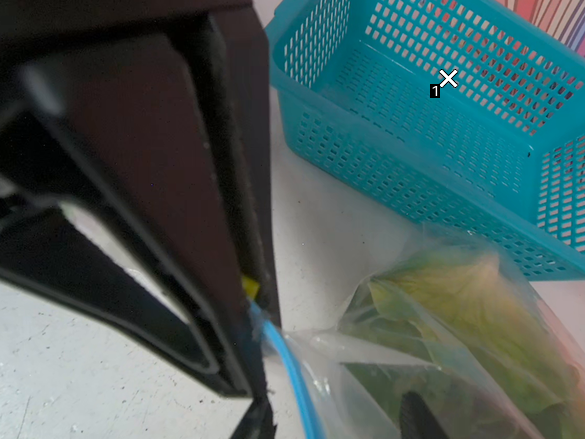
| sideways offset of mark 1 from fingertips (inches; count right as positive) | +5.6 |
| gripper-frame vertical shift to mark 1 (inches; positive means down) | -1.2 |
